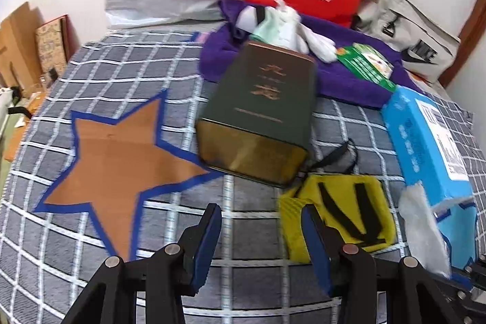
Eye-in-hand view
What depth would a depth sensor at the camera report for the dark green box, in inches? No need to be exact. Around 5 inches.
Hey, how wide's the dark green box, in inches? No need to be exact. About 3 inches across.
